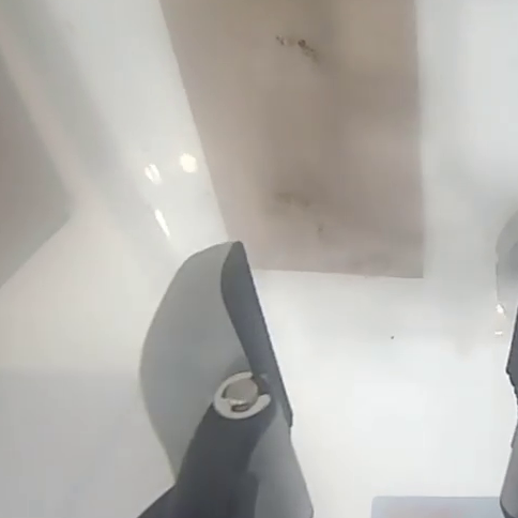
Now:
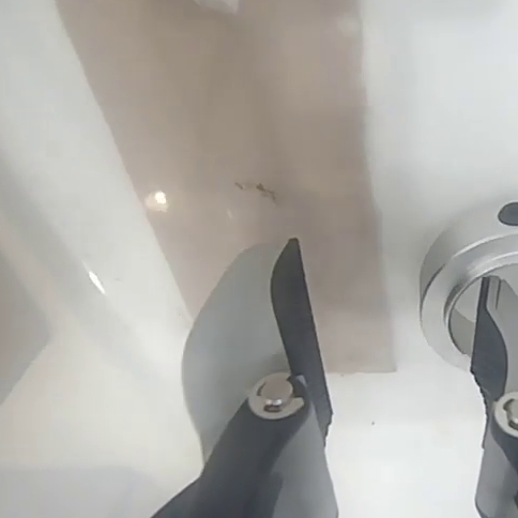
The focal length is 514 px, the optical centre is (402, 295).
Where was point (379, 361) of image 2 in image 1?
[405, 265]
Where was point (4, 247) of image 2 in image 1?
[33, 105]
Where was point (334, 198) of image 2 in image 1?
[379, 65]
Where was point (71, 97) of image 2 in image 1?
out of view
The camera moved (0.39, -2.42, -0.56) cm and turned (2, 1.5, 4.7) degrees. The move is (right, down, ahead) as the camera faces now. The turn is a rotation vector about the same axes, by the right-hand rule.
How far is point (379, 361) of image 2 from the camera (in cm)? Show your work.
Same point in image 1: (405, 265)
Lens distortion: small
With the camera's turn undone = (405, 265) rotated by (-2, -1.5, -4.7) degrees = (390, 283)
Disparity in y = 283 − 361 = -78 px
Pixels from centre = 283 − 295 = -12 px
Depth = (focal length × move down − pixels from centre × move ahead) ÷ disparity = (514 × (-2.42) − (-12) × (-0.56)) ÷ (-78) = (-1243.88 − 6.72) ÷ (-78) = -1250.6 ÷ (-78) = 16.0 cm
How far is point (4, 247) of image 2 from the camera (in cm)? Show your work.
Same point in image 1: (33, 105)
Lens distortion: too large to triangulate
Depth ≈ 13.4 cm
